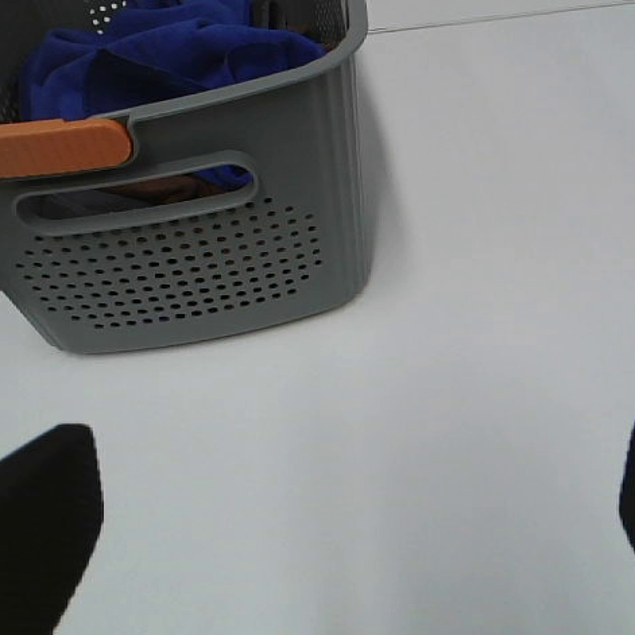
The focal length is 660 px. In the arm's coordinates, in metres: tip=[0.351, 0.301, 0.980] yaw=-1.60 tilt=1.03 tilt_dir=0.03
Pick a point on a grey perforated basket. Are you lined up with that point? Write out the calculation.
Grey perforated basket: pixel (263, 255)
Going straight down, the gripper lands: below the picture
Gap right in the picture ≈ -0.070 m
Gap up in the picture ≈ 0.210 m
Picture right, in the arm's axes = (cos(yaw), sin(yaw)) = (cos(-1.60), sin(-1.60)) = (-0.029, -1.000)
Picture up, in the arm's axes = (-sin(yaw), cos(yaw)) = (1.000, -0.029)
Move = gap right · picture right + gap up · picture up = -0.070 · (-0.029, -1.000) + 0.210 · (1.000, -0.029) = (0.212, 0.064) m
Goal = tip + move = (0.351, 0.301) + (0.212, 0.064) = (0.563, 0.365) m
Length of the move = √(0.212² + 0.064²) = 0.221 m
Lined up (within 0.02 m)? 0.221 ≥ 0.02, so no
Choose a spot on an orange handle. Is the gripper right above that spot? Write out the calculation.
Orange handle: pixel (47, 147)
Going straight down, the gripper lands: below the picture
Gap right in the picture ≈ -0.145 m
Gap up in the picture ≈ 0.186 m
Picture right, in the arm's axes = (cos(yaw), sin(yaw)) = (cos(-1.60), sin(-1.60)) = (-0.029, -1.000)
Picture up, in the arm's axes = (-sin(yaw), cos(yaw)) = (1.000, -0.029)
Move = gap right · picture right + gap up · picture up = -0.145 · (-0.029, -1.000) + 0.186 · (1.000, -0.029) = (0.190, 0.140) m
Goal = tip + move = (0.351, 0.301) + (0.190, 0.140) = (0.541, 0.441) m
Length of the move = √(0.190² + 0.140²) = 0.236 m
Lined up (within 0.02 m)? 0.236 ≥ 0.02, so no
